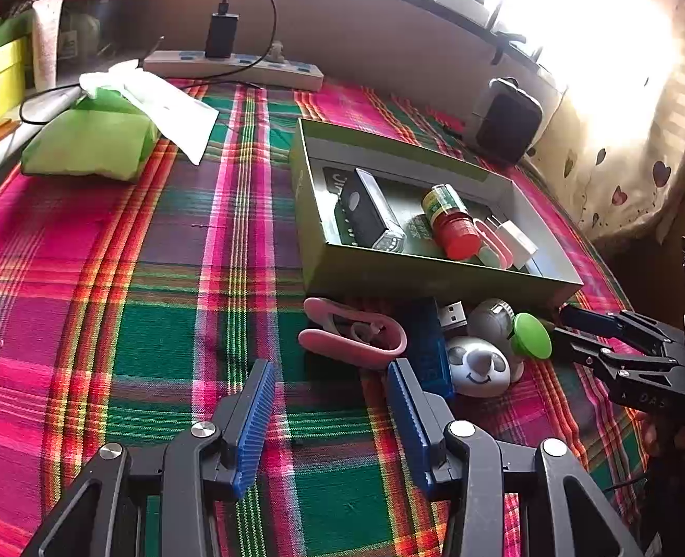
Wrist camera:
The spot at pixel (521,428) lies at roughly sixteen centimetres from the camera.
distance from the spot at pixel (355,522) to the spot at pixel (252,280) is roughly thirteen centimetres
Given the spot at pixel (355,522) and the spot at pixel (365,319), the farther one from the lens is the spot at pixel (365,319).
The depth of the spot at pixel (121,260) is fourteen centimetres.
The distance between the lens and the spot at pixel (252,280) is sixteen centimetres.
